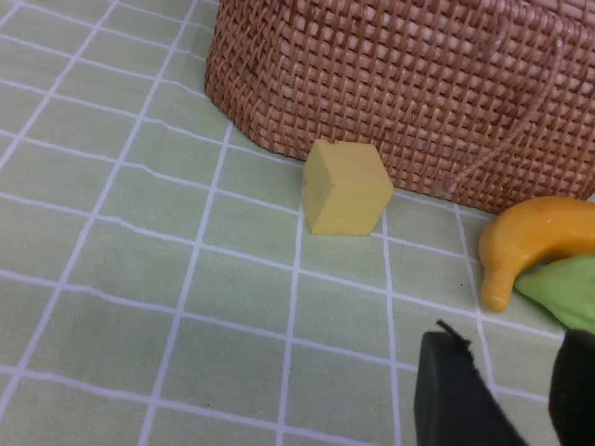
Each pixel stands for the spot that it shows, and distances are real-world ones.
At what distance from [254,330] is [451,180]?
14.9 cm

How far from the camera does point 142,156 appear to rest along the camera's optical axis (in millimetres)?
290

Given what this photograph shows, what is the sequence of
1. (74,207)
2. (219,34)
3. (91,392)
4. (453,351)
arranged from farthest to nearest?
(219,34) → (74,207) → (91,392) → (453,351)

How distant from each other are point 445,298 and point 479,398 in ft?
0.67

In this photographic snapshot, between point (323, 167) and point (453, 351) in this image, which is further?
point (323, 167)

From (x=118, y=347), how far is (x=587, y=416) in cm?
16.3

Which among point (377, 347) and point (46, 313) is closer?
point (46, 313)

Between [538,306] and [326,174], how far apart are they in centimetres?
14.3

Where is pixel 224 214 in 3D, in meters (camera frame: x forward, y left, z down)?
(0.280, 0.037, -0.005)

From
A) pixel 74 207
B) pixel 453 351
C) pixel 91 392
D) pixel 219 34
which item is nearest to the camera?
pixel 453 351

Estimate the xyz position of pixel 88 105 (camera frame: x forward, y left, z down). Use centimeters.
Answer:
(30.4, 11.3, -6.4)

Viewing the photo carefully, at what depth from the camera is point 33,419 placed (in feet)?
0.60

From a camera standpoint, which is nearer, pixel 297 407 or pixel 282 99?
pixel 297 407

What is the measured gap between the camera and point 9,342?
19.9cm

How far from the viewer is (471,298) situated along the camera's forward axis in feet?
0.97

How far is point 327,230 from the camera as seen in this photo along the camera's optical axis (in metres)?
0.29

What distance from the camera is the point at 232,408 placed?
20.9 centimetres

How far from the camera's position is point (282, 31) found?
0.912ft

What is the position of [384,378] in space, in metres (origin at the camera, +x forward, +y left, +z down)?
(0.241, -0.037, 0.067)

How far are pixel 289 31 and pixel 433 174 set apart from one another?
4.37 inches

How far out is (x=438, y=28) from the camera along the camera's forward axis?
0.869 ft

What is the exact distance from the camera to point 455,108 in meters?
0.29

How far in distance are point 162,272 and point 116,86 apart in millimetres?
137
